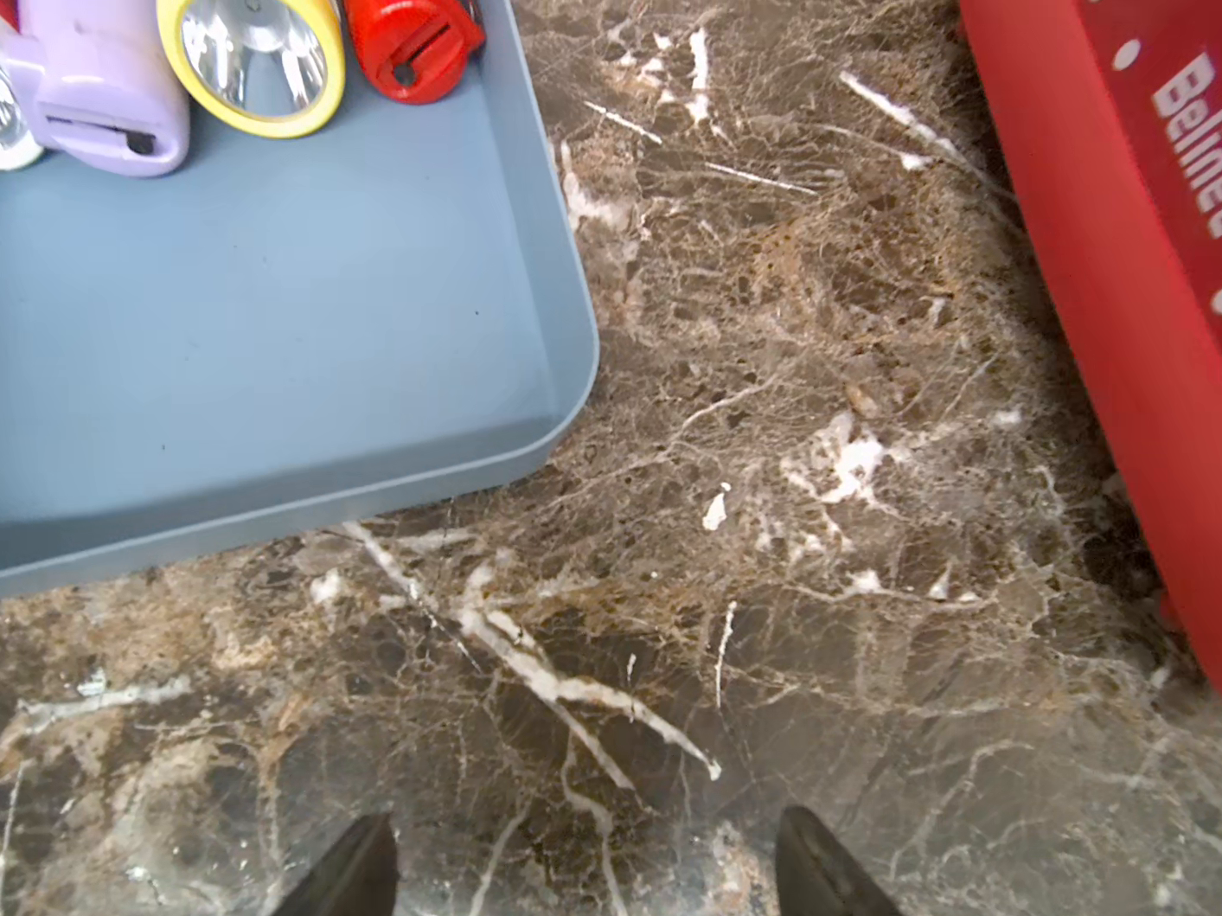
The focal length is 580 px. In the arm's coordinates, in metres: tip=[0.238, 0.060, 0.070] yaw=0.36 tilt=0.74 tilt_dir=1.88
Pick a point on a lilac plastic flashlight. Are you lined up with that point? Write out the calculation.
Lilac plastic flashlight: at (105, 99)
Spot straight below the gripper: (575, 784)
Gap right in the picture ~ -0.125 m
Gap up in the picture ~ 0.158 m
Picture right, in the arm's axes = (cos(yaw), sin(yaw)) = (cos(0.36), sin(0.36)) = (0.936, 0.352)
Picture up, in the arm's axes = (-sin(yaw), cos(yaw)) = (-0.352, 0.936)
Move = gap right * picture right + gap up * picture up = -0.125 * (0.936, 0.352) + 0.158 * (-0.352, 0.936) = (-0.173, 0.104) m
Goal = tip + move = (0.238, 0.060) + (-0.173, 0.104) = (0.065, 0.164) m
Distance to move = sqrt((-0.173)**2 + 0.104**2) = 0.202 m
Lined up (within 0.02 m)? 0.202 >= 0.02, so no
